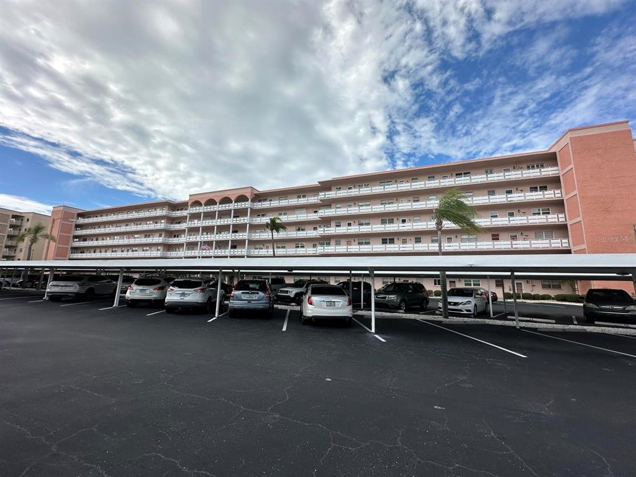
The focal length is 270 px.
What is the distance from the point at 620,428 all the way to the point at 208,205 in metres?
51.6

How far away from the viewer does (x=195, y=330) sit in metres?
8.69

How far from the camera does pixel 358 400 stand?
4074 mm

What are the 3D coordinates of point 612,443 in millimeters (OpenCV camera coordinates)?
(3342, 2328, 3111)

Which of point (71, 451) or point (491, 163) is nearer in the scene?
point (71, 451)

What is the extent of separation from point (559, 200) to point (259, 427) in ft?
127

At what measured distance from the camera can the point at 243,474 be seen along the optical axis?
243cm

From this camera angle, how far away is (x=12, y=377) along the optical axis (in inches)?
179

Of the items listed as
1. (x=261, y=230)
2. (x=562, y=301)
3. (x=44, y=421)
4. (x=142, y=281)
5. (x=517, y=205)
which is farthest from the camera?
(x=261, y=230)

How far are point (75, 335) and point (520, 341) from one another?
12938 millimetres

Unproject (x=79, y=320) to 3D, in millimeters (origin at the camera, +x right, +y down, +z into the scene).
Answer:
(-8583, 2958, 9859)

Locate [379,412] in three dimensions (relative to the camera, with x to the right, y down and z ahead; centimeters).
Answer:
(83, 236, 374)

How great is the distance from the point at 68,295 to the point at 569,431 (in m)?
21.3

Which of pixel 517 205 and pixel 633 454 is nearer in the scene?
pixel 633 454

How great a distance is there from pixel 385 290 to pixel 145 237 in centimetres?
5293

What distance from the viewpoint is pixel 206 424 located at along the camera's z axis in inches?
130

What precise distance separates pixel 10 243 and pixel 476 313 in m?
99.8

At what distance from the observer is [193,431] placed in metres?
3.15

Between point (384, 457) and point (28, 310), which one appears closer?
point (384, 457)

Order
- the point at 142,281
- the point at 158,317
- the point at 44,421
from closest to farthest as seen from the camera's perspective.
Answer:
1. the point at 44,421
2. the point at 158,317
3. the point at 142,281

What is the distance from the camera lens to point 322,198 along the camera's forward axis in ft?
132

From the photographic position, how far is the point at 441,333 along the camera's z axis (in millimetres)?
9266

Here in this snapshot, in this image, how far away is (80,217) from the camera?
202ft
